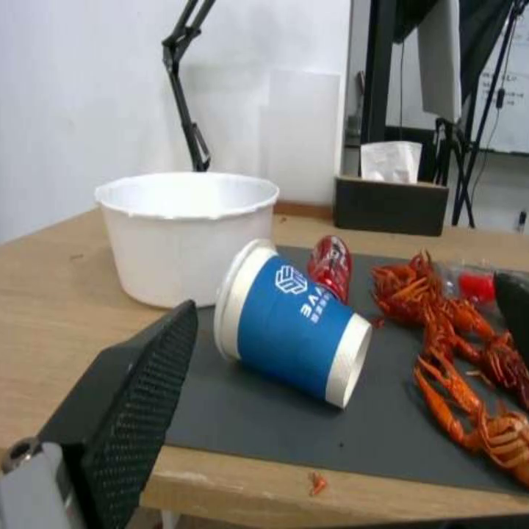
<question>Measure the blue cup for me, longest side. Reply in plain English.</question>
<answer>13.0 centimeters, roughly.</answer>
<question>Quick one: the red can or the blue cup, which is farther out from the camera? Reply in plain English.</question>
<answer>The red can, by depth.</answer>
